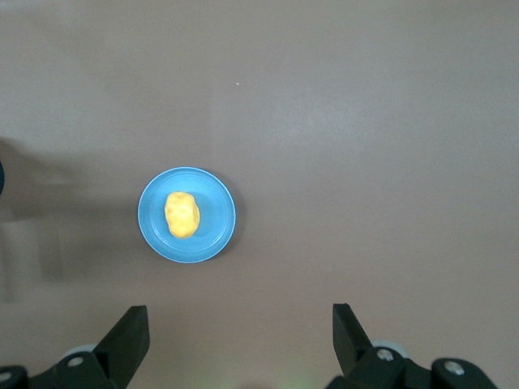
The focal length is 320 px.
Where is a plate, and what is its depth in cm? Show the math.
Location: (215, 234)
Opposite edges: (138, 215), (235, 215)
Span in the image = 235 - 138 = 97 px
Real span ≈ 19.9 cm
Distance from the camera = focal length × real span / span in the image = 320 × 19.9 / 97 = 65.6 cm
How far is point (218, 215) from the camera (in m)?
0.650
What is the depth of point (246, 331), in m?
0.689
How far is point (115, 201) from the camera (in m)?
0.654
